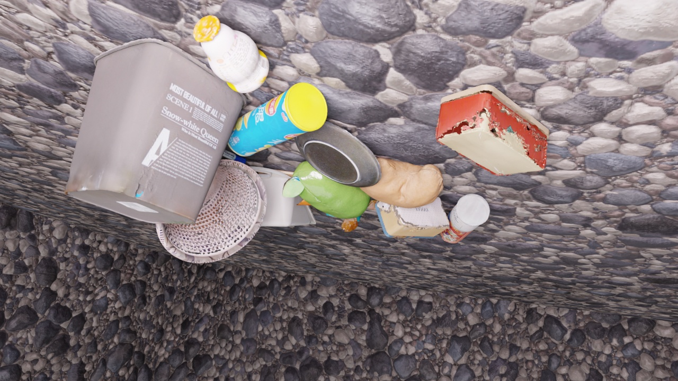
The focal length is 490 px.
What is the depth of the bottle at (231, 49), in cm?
60.3
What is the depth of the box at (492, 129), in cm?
68.7
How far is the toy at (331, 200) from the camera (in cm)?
106.5
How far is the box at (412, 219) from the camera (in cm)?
106.2
